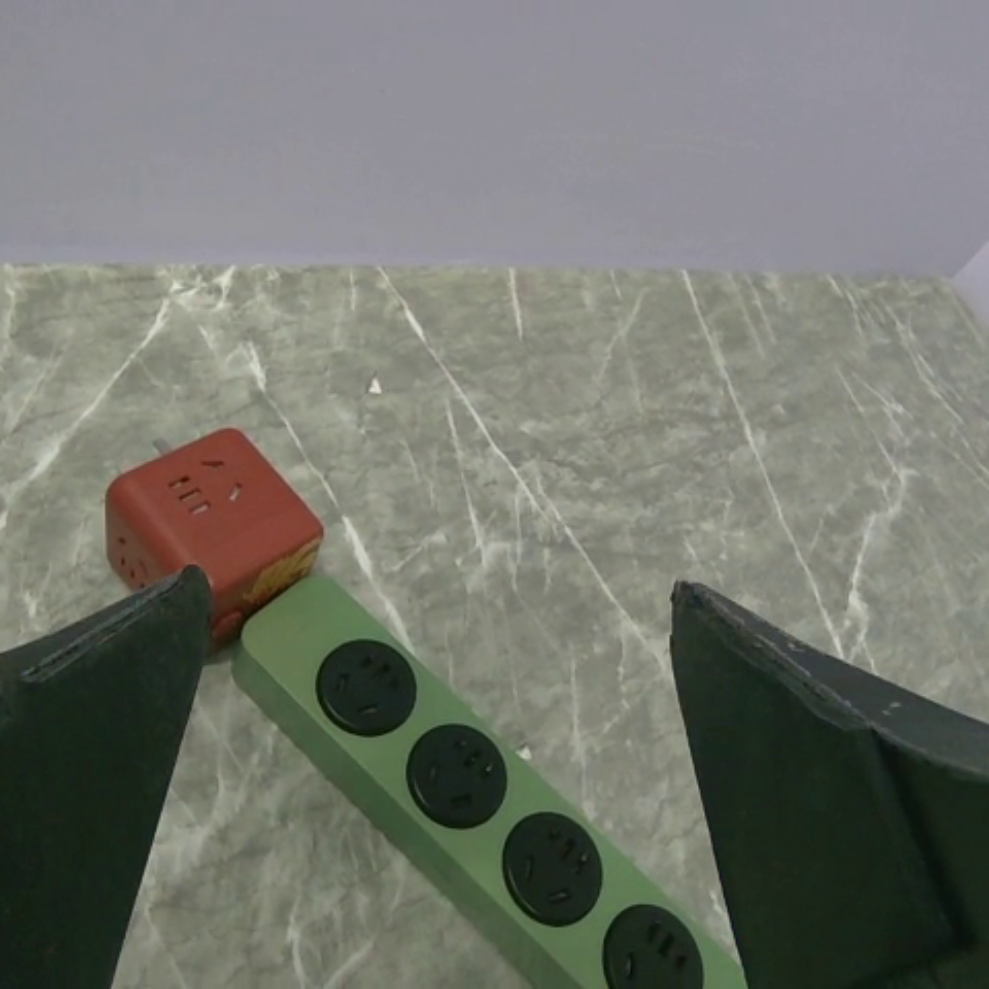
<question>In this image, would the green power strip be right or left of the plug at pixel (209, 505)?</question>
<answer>right</answer>
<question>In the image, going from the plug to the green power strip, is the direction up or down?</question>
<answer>down</answer>
